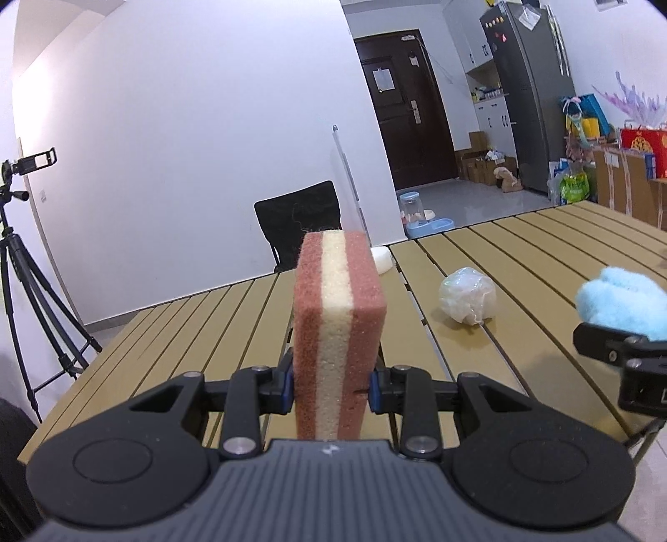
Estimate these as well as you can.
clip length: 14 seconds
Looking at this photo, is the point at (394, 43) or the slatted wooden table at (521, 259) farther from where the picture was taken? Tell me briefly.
Farther: the point at (394, 43)

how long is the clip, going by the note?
14 seconds

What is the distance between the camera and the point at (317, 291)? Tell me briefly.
Roughly 0.3 ft.

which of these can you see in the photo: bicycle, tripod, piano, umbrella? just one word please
tripod

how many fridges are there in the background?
there is one fridge.

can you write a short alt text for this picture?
gripper holding a pink and cream sponge over a slatted table

